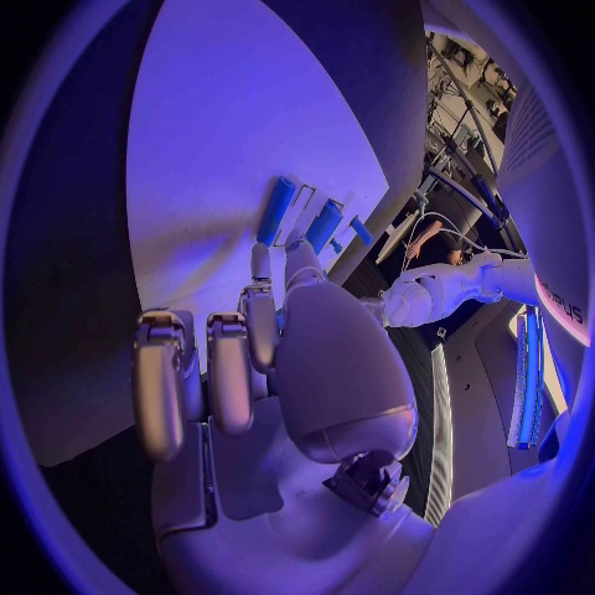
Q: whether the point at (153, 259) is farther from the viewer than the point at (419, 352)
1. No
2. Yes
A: 1
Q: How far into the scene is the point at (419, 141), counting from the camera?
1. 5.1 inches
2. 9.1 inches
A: 2
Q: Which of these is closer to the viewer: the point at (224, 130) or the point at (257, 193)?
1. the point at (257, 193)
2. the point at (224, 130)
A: 2
